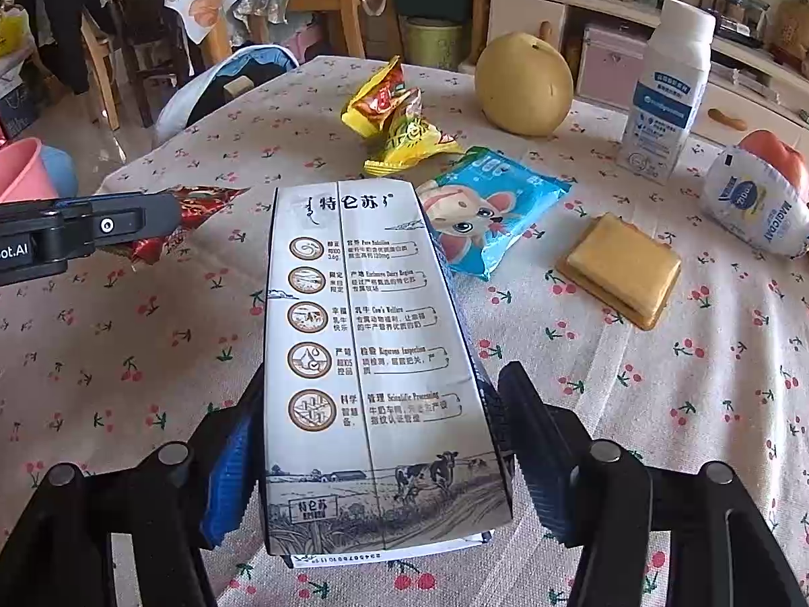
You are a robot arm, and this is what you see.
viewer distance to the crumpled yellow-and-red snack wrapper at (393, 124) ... 25.5 cm
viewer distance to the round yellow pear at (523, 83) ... 26.6 cm
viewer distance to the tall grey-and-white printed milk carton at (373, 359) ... 10.4 cm
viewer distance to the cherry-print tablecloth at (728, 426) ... 13.3 cm
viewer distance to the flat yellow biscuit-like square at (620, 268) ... 19.3 cm
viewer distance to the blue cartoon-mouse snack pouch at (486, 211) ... 21.2 cm
